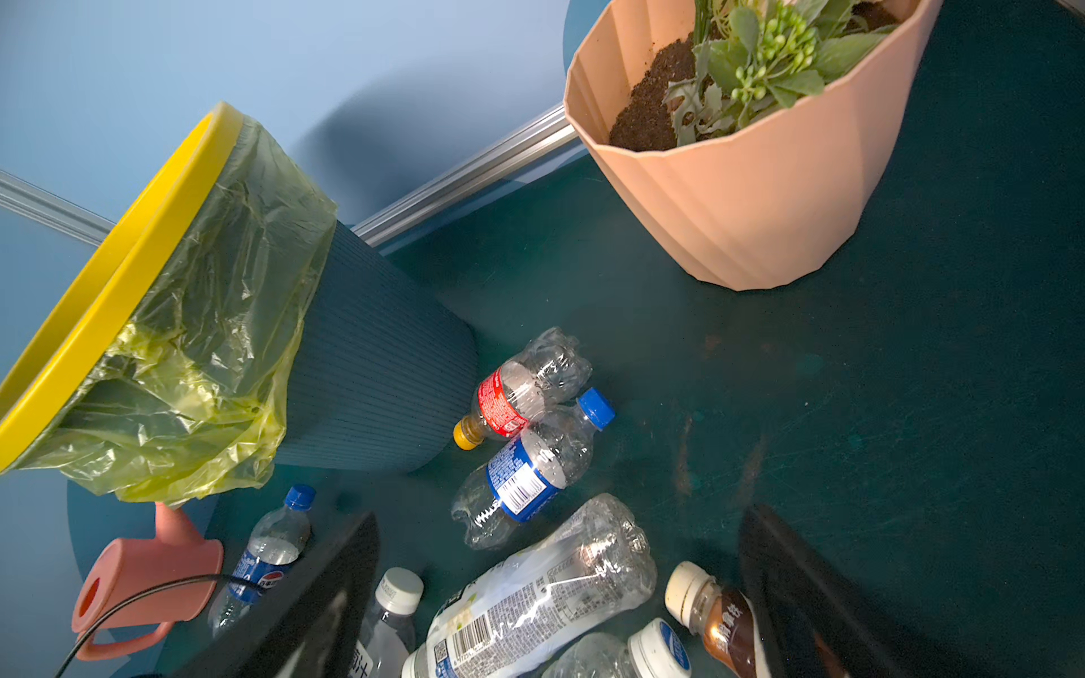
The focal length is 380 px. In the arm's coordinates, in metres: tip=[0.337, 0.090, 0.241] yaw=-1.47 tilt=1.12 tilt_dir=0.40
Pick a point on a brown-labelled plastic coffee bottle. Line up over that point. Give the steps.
Brown-labelled plastic coffee bottle: pixel (714, 611)
Spot straight below the gripper: (717, 554)
Error right in the picture ≈ -0.002 m
Error up in the picture ≈ -0.028 m
Picture right, in the arm's axes = (cos(yaw), sin(yaw)) = (cos(-1.47), sin(-1.47)) = (0.101, -0.995)
Picture up, in the arm's axes = (-sin(yaw), cos(yaw)) = (0.995, 0.101)
Move = error right × picture right + error up × picture up = -0.002 × (0.101, -0.995) + (-0.028) × (0.995, 0.101) = (-0.028, -0.001) m
New position = tip + move = (0.337, 0.090) + (-0.028, -0.001) = (0.309, 0.089) m
Distance to move = √((-0.028)² + (-0.001)²) = 0.028 m
Already lined up (within 0.02 m)? 0.028 ≥ 0.02, so no
